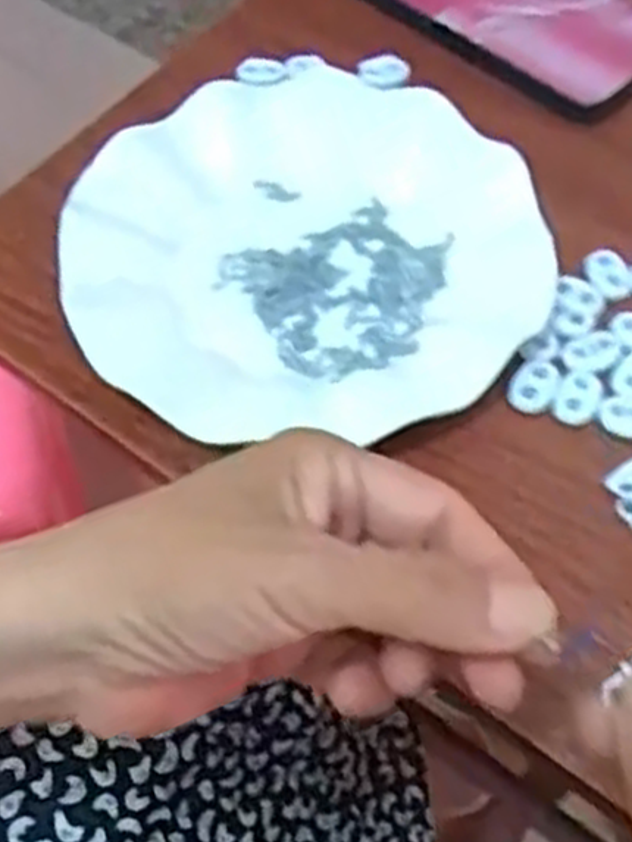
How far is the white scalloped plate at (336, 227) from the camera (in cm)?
44.3
